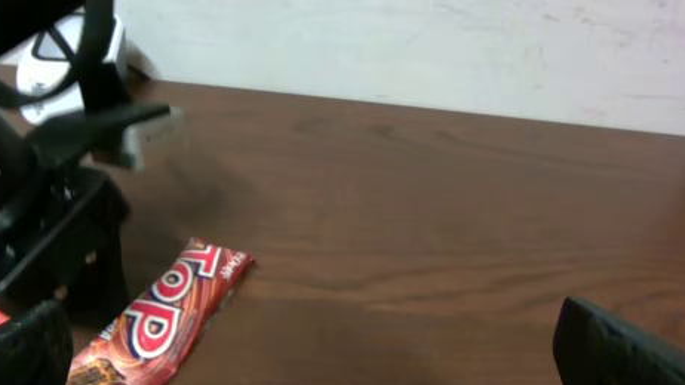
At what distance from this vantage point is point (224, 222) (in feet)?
1.24

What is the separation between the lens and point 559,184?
20.08 inches

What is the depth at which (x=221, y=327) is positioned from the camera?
0.29 meters

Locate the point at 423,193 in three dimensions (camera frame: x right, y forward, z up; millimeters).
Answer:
(75, 458, 0)

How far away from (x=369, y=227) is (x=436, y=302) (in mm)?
88

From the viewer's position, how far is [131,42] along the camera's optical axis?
0.56 m

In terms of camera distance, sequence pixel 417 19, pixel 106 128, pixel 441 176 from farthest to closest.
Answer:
pixel 417 19 → pixel 441 176 → pixel 106 128

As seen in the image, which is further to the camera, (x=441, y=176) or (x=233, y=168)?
(x=441, y=176)

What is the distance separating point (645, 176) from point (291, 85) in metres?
0.42

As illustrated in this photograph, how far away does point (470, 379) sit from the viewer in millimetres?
293

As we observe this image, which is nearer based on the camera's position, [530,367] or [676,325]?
[530,367]

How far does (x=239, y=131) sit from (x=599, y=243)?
35.7cm

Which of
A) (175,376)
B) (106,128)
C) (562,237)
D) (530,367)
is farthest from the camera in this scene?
(562,237)

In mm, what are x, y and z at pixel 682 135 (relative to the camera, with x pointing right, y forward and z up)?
(452, 668, 77)

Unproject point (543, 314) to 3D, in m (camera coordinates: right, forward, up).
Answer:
(0.139, 0.348, -0.084)

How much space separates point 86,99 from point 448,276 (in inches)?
10.65

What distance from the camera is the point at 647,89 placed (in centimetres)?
62.9

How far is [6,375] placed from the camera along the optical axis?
0.07 metres

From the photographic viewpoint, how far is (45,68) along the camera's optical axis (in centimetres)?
42.6

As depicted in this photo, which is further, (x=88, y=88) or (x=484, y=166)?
(x=484, y=166)

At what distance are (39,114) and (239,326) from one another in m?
0.31

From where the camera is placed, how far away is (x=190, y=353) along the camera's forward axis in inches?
10.83

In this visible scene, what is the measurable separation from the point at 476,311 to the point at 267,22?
0.40m
